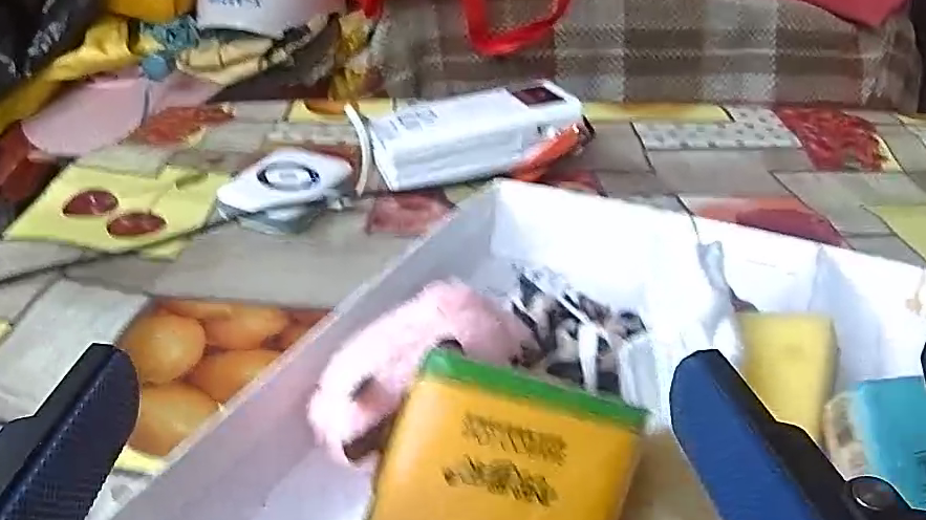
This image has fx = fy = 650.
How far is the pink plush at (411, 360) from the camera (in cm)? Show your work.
Actual size ≈ 7.0 cm
Endpoints: (309, 424), (500, 305)
Size in the image = √((500 - 309)² + (424 - 305)²) = 225 px
Depth = focal length × actual size / size in the image = 650 × 7.0 / 225 = 20.2 cm
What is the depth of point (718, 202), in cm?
42.5
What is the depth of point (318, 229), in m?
0.389
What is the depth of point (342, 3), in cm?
85.2
